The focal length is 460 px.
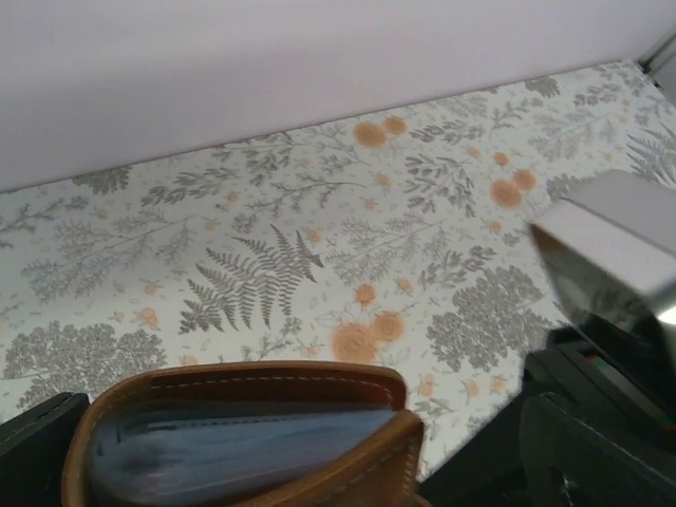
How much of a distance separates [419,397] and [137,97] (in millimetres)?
381

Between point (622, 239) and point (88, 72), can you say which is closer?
point (622, 239)

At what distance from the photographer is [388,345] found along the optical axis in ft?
1.47

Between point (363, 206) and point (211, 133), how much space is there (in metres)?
0.19

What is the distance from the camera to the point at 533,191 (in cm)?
58.4

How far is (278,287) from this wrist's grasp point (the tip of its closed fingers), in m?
0.36

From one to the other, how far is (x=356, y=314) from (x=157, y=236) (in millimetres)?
211

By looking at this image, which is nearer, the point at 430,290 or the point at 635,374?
the point at 635,374

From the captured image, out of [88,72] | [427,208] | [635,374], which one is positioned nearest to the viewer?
[635,374]

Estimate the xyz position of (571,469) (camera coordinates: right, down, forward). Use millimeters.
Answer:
(40, 37, 81)

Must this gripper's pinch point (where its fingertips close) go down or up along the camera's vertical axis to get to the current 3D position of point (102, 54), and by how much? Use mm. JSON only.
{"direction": "up", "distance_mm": 194}

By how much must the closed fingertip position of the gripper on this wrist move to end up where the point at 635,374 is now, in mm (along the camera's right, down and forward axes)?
(84, -2, 31)

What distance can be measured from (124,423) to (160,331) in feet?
1.12

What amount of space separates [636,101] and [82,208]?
2.543ft

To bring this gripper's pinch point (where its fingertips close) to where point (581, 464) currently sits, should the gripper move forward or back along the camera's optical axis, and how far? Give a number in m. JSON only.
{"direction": "back", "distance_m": 0.017}

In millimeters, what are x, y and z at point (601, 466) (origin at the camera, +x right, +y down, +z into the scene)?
(40, 33, 73)

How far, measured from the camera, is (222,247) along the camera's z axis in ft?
1.48

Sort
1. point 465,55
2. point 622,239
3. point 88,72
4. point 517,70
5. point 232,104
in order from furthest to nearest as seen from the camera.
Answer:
point 517,70, point 465,55, point 232,104, point 88,72, point 622,239

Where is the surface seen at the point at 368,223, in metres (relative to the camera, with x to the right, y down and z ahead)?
(0.031, -0.033, 0.506)

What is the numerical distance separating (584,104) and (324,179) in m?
0.43

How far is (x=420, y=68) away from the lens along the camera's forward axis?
0.55 m

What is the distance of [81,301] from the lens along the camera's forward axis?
0.40m

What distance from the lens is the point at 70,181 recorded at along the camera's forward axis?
0.44 metres

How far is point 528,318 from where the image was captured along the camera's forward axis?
0.50 meters

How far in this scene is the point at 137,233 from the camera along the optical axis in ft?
1.43

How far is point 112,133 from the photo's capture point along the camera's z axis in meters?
0.43

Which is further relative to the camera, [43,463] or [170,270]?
[170,270]
